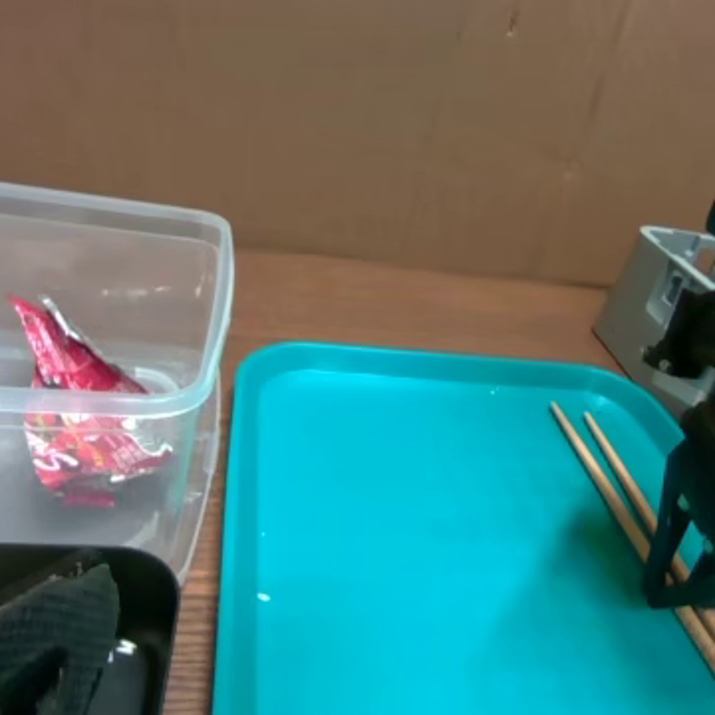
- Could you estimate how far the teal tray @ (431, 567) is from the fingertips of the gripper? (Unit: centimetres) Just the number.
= 23.1
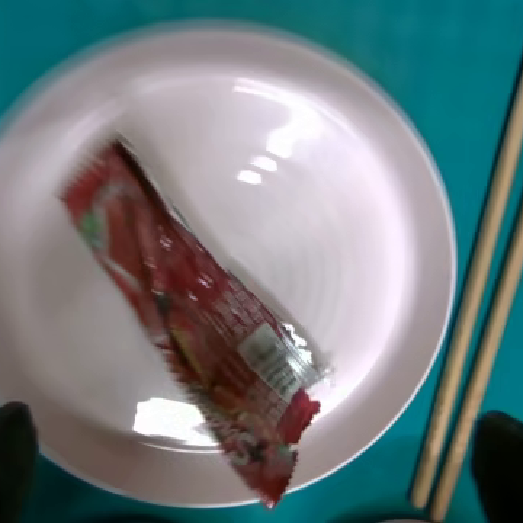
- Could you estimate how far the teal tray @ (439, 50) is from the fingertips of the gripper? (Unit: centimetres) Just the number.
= 17.3
